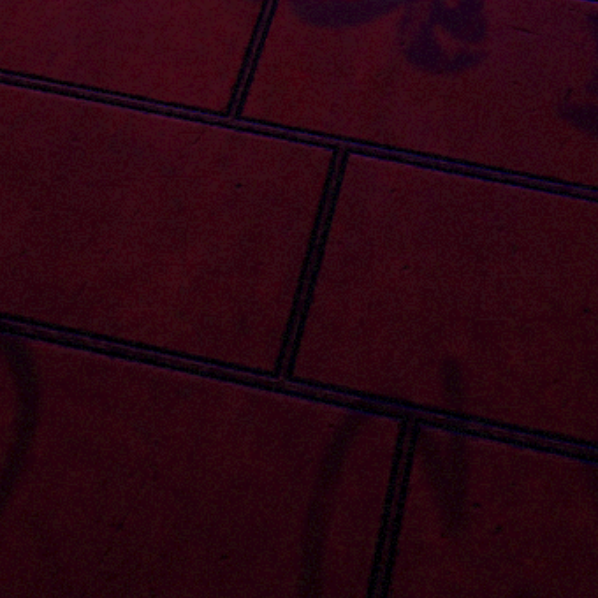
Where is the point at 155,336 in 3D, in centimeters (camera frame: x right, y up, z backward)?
(-26, -6, -116)

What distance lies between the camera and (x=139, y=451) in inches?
44.2

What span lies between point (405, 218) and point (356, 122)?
243mm

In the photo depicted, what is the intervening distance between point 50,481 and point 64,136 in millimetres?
675

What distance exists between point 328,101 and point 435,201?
327 millimetres

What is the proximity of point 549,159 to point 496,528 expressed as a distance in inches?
28.2

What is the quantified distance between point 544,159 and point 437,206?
255mm

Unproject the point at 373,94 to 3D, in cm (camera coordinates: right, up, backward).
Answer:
(16, 45, -118)

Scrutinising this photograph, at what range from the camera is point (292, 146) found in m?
1.18

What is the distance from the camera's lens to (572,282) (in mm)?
1039

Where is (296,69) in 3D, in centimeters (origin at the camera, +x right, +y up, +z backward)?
(0, 51, -121)

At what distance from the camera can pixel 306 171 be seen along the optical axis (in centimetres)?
117

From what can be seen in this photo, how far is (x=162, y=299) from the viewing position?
3.83 ft

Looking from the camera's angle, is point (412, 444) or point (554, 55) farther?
point (554, 55)

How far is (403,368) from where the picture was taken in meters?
1.07

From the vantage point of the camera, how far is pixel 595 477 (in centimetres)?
98

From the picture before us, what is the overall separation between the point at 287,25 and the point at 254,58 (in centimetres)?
11

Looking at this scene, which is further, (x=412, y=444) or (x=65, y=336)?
(x=65, y=336)

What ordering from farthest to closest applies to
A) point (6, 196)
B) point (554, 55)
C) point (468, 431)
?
1. point (6, 196)
2. point (554, 55)
3. point (468, 431)

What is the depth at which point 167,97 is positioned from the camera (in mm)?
1249

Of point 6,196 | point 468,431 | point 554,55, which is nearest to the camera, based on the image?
point 468,431

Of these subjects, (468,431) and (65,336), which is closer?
(468,431)

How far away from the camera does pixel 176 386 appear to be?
1.13m
